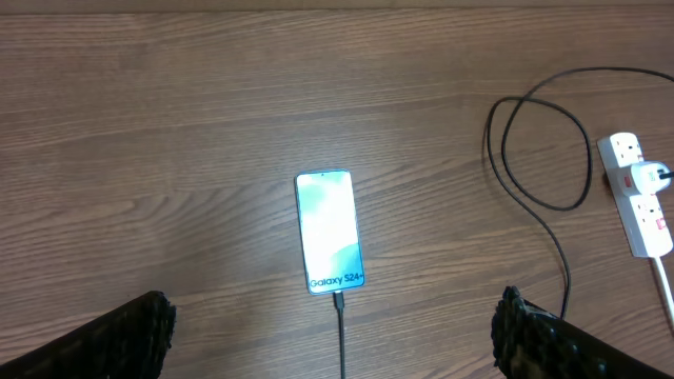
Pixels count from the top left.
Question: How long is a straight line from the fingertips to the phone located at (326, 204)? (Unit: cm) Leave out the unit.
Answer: 36.4

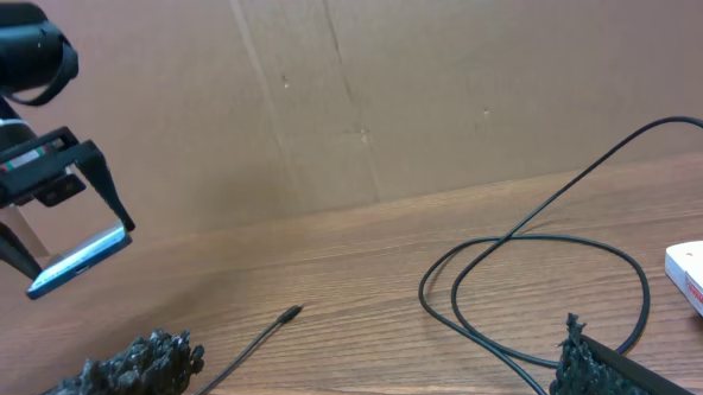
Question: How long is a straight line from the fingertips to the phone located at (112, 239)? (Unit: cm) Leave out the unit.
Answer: 29.9

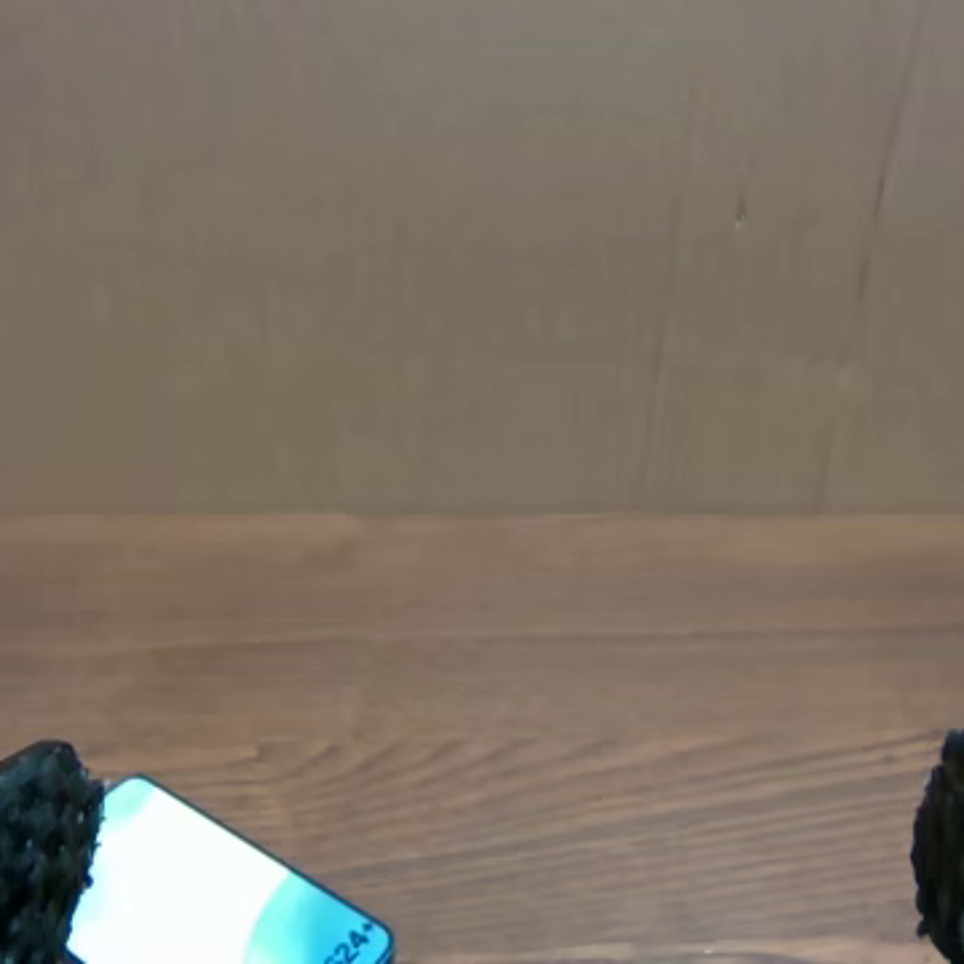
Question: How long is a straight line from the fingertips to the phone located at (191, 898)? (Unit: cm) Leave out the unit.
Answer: 31.4

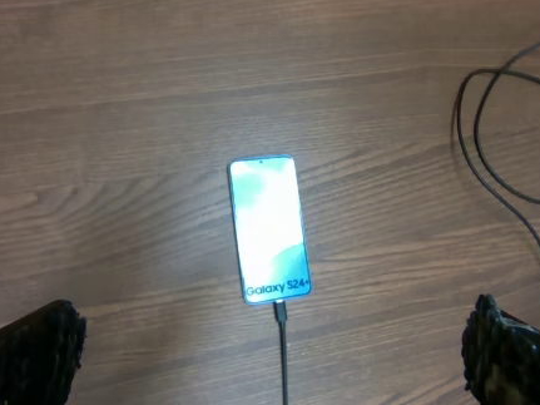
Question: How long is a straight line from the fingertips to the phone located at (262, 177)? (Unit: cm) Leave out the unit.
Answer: 36.9

